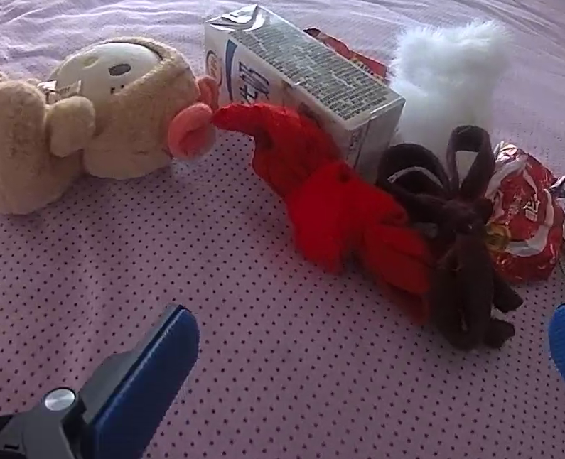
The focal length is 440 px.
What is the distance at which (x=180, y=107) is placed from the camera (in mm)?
177

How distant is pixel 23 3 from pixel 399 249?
0.420 m

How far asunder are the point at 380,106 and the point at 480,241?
69 mm

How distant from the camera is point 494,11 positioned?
538 mm

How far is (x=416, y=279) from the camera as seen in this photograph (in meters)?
0.152

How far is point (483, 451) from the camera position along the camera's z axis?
0.420ft

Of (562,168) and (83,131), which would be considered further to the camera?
(562,168)

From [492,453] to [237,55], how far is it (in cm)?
20.4

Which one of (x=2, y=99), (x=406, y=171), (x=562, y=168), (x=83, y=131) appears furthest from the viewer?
(x=562, y=168)

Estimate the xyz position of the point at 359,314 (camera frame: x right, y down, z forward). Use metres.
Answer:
(0.029, 0.033, 0.166)

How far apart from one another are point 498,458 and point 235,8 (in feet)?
1.268

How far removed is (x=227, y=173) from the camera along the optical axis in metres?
0.211

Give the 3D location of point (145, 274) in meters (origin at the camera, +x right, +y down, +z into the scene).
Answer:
(-0.054, 0.018, 0.166)

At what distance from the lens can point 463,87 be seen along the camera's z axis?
0.197 metres

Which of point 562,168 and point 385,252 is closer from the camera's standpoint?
point 385,252

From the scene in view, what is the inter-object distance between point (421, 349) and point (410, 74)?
14.0cm

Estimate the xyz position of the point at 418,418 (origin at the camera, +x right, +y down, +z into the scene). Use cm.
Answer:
(4.4, 6.7, 13.8)

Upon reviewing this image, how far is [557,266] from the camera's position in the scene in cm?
19.2

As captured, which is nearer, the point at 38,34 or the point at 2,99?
the point at 2,99

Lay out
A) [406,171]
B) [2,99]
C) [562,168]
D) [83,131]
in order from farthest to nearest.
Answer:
[562,168], [406,171], [83,131], [2,99]

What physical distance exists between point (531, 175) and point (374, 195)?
10.1 cm

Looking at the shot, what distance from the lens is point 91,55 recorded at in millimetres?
178

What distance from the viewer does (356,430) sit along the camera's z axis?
0.134 m
